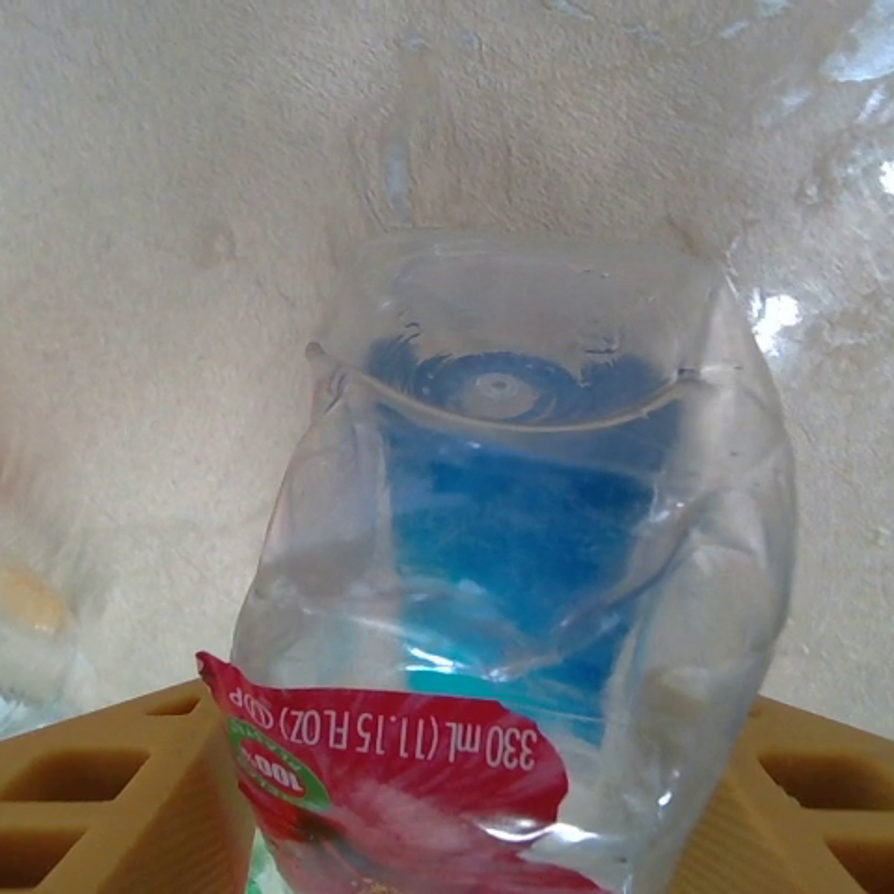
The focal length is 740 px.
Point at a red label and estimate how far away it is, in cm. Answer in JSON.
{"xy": [384, 792], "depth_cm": 6.2}
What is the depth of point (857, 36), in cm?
9.3
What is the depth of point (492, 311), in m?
0.119
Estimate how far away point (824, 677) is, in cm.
15.0
